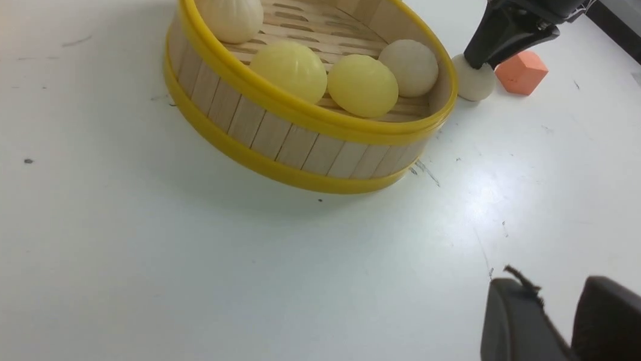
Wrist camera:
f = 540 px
Q: I'm trying to tell which is farther from the camera, the spot at (152, 266) or the spot at (416, 242).
(A) the spot at (416, 242)
(B) the spot at (152, 266)
A: A
Q: Checking: how far is the spot at (381, 169) from my camera right now?
(A) 249 millimetres
(B) 391 millimetres
(C) 615 millimetres
(D) 967 millimetres
A: B
Q: Distance from camera: which is greater, the spot at (25, 251) or the spot at (479, 210)?
(A) the spot at (479, 210)
(B) the spot at (25, 251)
A: A
